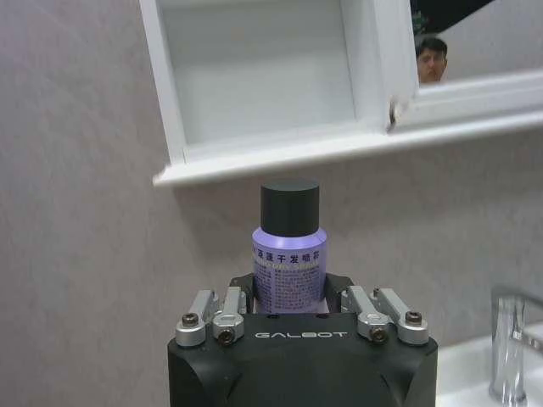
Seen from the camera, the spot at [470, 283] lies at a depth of 596 mm.
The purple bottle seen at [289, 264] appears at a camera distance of 194 mm.
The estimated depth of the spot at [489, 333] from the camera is 612 mm.
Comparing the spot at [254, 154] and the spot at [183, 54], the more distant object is the spot at [183, 54].
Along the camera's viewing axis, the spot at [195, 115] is 488 mm out.
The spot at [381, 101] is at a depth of 432 mm.
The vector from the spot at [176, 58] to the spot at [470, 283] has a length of 617 mm.
